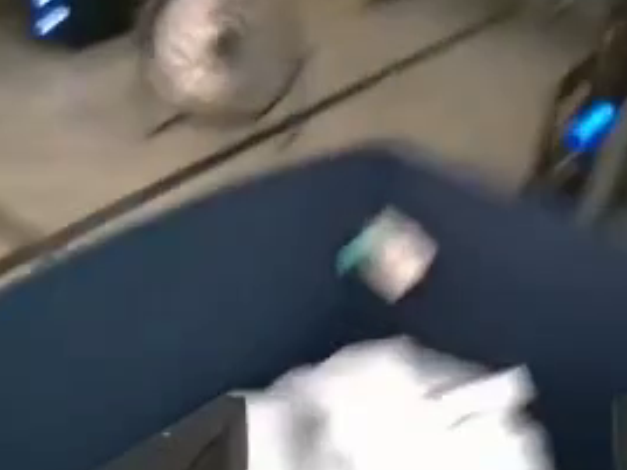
Measured from the camera, the spot at pixel (436, 260) sits behind the spot at pixel (136, 293) by 9.9 cm.
The estimated depth of the spot at pixel (557, 181) from the camera is 256.6 cm.
In this image, the depth of the spot at pixel (333, 258) is roughly 49.1 cm.
